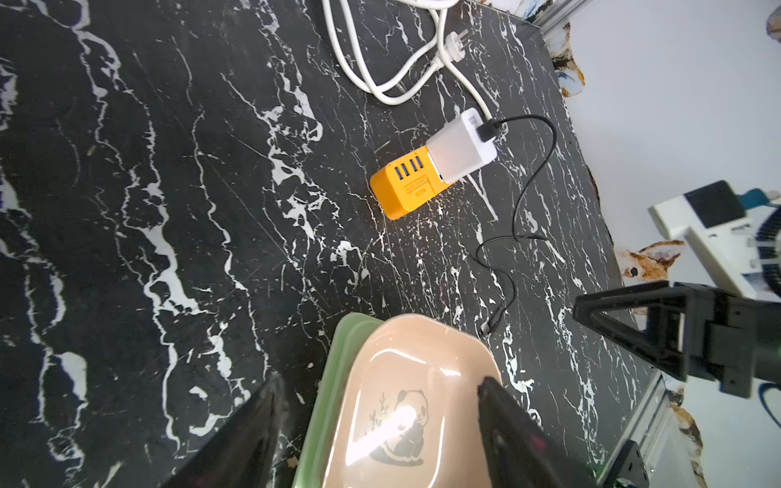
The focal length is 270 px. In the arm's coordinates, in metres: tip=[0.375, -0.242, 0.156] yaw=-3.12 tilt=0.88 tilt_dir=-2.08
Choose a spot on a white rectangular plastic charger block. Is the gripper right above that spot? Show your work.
White rectangular plastic charger block: at (459, 153)
Spot straight below the gripper: (286, 350)
Gap right in the picture ≈ 0.132 m
Gap up in the picture ≈ 0.165 m
Picture right, in the arm's axes = (cos(yaw), sin(yaw)) = (cos(-3.12), sin(-3.12)) = (-1.000, -0.022)
Picture up, in the arm's axes = (-sin(yaw), cos(yaw)) = (0.022, -1.000)
Move = gap right × picture right + gap up × picture up = 0.132 × (-1.000, -0.022) + 0.165 × (0.022, -1.000) = (-0.128, -0.168) m
New position = tip + move = (0.375, -0.242) + (-0.128, -0.168) = (0.247, -0.410) m
Distance to move = √((-0.128)² + (-0.168)²) = 0.211 m
Lined up (within 0.02 m)? 0.211 ≥ 0.02, so no
